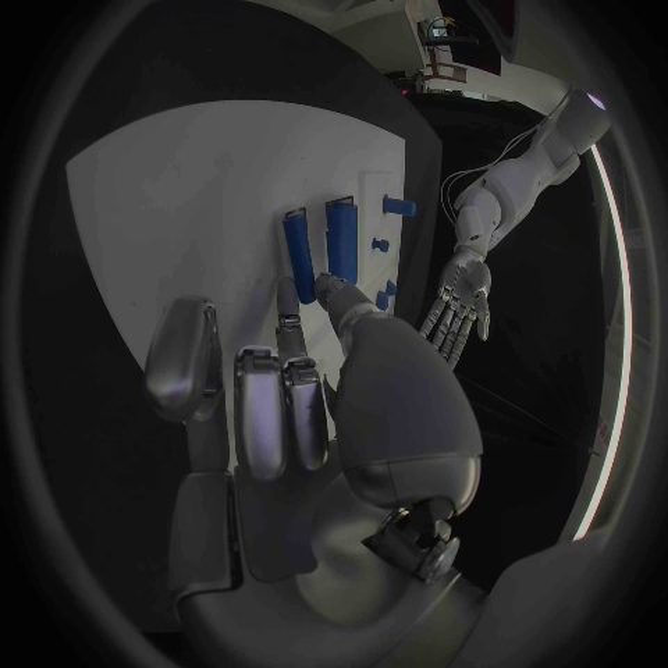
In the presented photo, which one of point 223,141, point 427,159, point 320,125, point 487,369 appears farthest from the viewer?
point 487,369

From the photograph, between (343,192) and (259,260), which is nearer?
(259,260)

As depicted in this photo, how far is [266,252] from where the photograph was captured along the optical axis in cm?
13.1

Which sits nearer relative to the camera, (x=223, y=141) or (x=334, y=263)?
(x=223, y=141)

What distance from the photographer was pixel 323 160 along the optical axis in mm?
142

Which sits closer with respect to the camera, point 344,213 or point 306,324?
point 344,213

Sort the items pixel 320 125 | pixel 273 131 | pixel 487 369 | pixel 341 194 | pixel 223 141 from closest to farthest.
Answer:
1. pixel 223 141
2. pixel 273 131
3. pixel 320 125
4. pixel 341 194
5. pixel 487 369

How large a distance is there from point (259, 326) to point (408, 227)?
0.35 metres

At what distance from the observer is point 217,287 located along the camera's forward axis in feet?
0.36

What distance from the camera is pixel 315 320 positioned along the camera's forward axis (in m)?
0.20

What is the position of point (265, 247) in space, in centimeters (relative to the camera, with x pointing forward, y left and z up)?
(12.9, 4.8, 5.1)

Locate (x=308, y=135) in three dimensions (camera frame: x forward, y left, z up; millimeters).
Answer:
(121, 18, 131)

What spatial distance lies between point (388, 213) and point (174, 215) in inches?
10.45

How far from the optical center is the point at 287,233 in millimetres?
120

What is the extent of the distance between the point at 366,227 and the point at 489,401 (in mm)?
952

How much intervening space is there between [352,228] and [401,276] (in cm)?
28.4

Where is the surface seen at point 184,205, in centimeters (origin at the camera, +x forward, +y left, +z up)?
(7.7, 8.2, 5.8)

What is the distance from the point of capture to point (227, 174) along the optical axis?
3.54 inches

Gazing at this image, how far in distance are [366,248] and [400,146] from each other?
0.564 ft

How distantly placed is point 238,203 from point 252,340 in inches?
3.27

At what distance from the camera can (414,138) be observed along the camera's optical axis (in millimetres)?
269

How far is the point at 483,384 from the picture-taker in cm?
70.3

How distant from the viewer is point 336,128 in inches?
5.44
